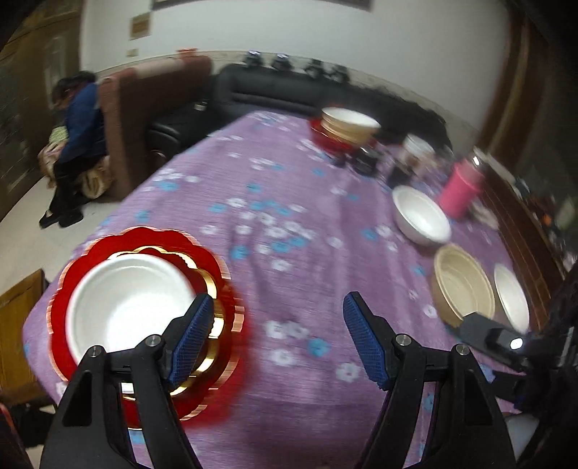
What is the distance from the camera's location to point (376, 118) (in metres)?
1.230

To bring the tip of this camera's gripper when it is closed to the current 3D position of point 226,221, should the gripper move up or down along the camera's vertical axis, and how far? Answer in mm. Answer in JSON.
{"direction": "up", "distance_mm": 55}

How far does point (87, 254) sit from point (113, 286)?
0.056 m

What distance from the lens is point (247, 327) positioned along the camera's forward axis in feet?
0.664

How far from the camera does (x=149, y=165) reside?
48.42 inches

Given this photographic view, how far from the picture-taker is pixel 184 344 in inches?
2.87

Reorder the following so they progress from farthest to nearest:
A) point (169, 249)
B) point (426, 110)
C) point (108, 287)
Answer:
point (426, 110), point (169, 249), point (108, 287)

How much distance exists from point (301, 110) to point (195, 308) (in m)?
1.471

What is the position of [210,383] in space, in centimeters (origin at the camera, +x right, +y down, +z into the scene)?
(-4.9, 10.8, 13.2)

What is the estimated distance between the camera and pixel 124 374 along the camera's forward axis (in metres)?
0.056

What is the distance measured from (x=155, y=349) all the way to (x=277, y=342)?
0.497 feet

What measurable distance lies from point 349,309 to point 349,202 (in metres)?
0.304

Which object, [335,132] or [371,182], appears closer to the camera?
[371,182]

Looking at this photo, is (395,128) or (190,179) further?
(395,128)

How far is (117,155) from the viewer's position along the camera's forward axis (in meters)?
1.013

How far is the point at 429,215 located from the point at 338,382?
0.349 meters

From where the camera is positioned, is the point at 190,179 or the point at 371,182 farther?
the point at 371,182

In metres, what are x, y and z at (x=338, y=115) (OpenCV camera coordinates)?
(0.162, -0.326, 0.520)

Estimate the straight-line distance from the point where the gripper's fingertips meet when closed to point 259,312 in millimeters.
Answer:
98

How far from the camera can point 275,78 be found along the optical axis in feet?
3.995

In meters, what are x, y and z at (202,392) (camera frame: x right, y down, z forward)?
(-0.055, 0.114, 0.127)

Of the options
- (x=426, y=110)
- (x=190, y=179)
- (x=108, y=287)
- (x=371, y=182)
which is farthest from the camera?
(x=426, y=110)

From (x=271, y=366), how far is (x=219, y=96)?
1628mm

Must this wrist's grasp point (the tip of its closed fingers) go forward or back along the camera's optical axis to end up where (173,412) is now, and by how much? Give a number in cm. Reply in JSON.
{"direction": "back", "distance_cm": 8.5}

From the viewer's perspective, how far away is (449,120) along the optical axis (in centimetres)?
119.6

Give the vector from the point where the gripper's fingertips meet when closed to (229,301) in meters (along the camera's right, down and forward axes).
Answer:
(-0.042, 0.021, 0.054)

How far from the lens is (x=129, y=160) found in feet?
3.485
